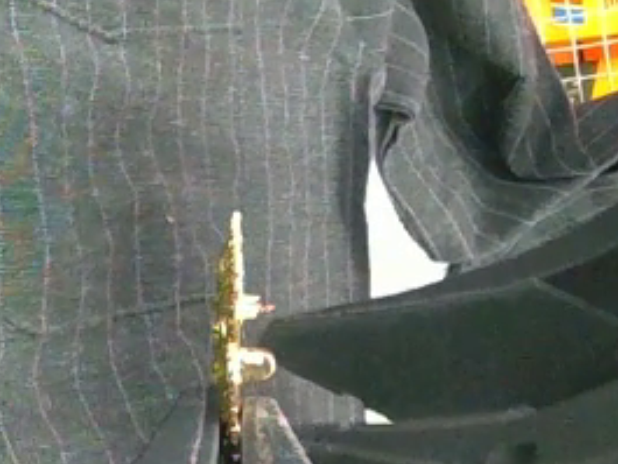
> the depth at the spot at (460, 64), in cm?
37 centimeters
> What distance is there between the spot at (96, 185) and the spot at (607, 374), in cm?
13 centimeters
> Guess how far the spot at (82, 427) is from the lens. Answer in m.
0.20 meters
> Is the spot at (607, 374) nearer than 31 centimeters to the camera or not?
Yes
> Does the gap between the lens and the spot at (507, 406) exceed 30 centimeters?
No
